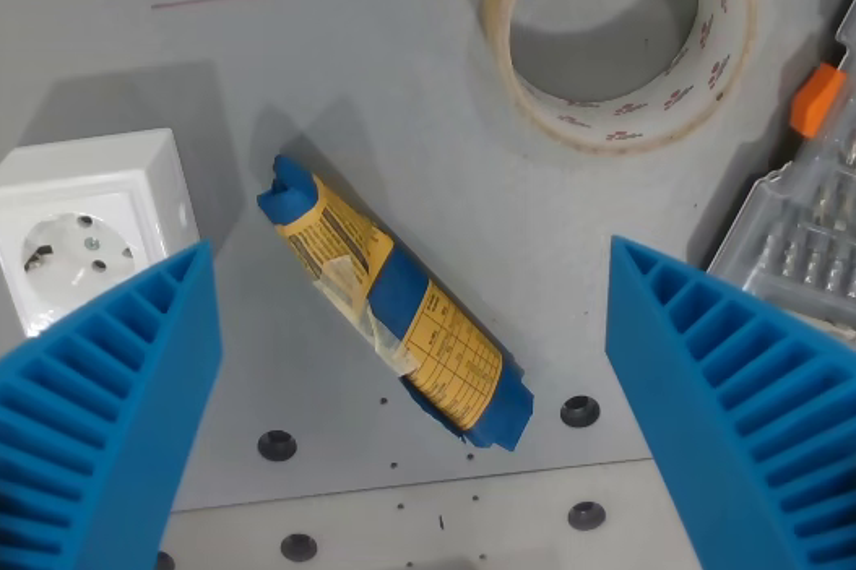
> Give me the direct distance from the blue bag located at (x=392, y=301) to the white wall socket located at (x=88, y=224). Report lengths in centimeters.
About 11.9 cm.
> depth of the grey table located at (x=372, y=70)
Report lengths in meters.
About 0.377 m.
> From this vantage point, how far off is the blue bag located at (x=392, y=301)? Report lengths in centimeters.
About 39.4 cm.
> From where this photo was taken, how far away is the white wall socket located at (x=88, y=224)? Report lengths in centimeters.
About 36.8 cm.
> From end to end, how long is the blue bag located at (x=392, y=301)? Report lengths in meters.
About 0.150 m.
